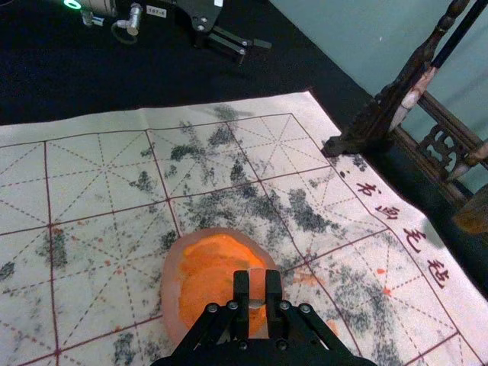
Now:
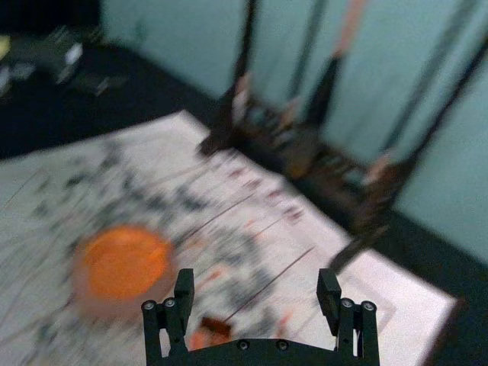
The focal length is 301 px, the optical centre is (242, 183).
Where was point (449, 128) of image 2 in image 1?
out of view
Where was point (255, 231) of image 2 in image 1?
[385, 285]
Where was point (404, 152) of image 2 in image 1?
out of view
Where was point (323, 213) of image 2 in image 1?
[477, 283]
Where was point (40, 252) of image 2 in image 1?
[133, 236]
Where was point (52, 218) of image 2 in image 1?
[150, 196]
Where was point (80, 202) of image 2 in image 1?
[182, 183]
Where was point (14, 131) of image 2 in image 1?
[129, 77]
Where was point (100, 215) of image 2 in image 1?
[201, 206]
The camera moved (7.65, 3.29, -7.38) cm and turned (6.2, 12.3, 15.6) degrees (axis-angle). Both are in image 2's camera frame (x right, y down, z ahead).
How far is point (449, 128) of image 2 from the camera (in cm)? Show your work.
Match in image 1: out of view, so can't triangulate
Depth by eye ≈ 35.4 cm
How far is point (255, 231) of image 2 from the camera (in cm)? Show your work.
Match in image 1: (385, 285)
Lens distortion: small
Without the rotation = (385, 285) rotated by (-6.2, -12.3, -15.6) degrees = (341, 280)
Shift in x = 341 - 255 = 86 px
Pixels from centre = 341 - 242 = 99 px
Depth = (focal length · move right - pixels from centre · move ahead) / shift = (301 · 7.65 - 99 · (-7.38)) / 86 = (2302.65 - (-730.62)) / 86 = 3033.27 / 86 = 35.3 cm
